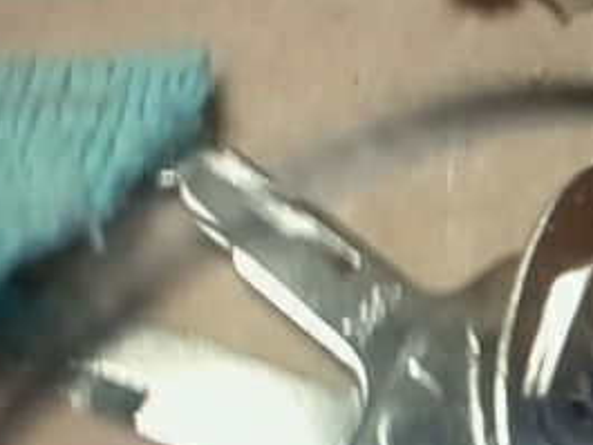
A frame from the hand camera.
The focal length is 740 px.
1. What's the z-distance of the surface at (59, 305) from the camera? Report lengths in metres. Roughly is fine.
Around 0.07 metres.
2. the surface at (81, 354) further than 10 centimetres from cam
no
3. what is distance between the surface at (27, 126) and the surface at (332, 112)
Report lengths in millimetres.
Roughly 28 millimetres in a straight line.
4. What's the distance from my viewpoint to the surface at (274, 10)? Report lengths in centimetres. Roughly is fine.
The camera is 7 centimetres from the surface at (274, 10).
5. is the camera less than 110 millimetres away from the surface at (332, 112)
yes
